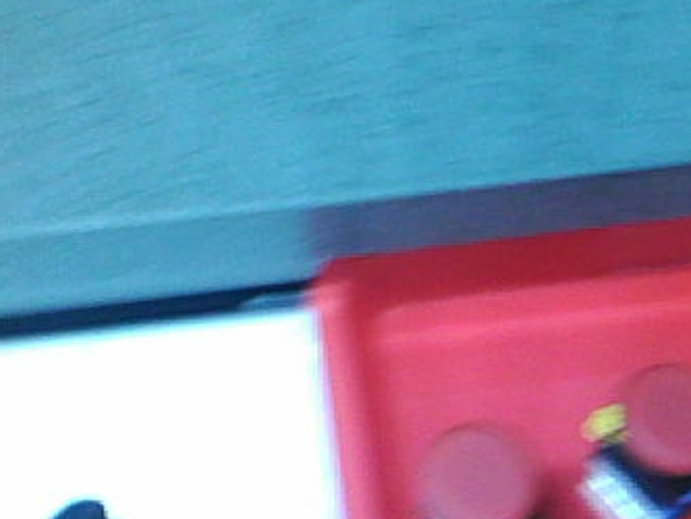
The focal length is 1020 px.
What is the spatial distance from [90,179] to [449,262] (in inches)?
5.63

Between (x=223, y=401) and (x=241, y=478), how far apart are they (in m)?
0.035

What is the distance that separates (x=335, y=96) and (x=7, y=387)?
188 millimetres

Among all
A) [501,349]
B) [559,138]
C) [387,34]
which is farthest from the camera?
[501,349]

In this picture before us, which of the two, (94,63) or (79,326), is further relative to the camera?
(79,326)

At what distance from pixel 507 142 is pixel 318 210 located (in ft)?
0.237

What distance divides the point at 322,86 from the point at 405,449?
147mm

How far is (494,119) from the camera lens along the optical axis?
0.371 metres

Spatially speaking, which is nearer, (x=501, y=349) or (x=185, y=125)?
(x=185, y=125)

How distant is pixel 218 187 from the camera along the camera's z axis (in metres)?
0.366

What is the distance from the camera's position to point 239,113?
38.2cm

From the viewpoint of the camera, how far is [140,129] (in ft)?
1.250

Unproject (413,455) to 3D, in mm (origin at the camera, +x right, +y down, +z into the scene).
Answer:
(27, 79, 407)

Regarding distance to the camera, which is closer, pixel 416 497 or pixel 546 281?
pixel 416 497

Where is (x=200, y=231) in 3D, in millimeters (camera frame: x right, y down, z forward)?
(-52, -10, 369)

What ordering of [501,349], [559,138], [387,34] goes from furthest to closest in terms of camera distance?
[501,349]
[387,34]
[559,138]

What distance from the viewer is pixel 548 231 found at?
15.28 inches

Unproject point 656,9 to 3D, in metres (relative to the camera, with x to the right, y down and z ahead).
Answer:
(0.120, -0.096, 0.391)

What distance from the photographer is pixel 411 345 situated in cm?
43.2

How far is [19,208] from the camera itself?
367 mm

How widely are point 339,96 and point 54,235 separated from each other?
0.372 ft

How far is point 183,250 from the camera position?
1.244ft

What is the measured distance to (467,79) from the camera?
382mm
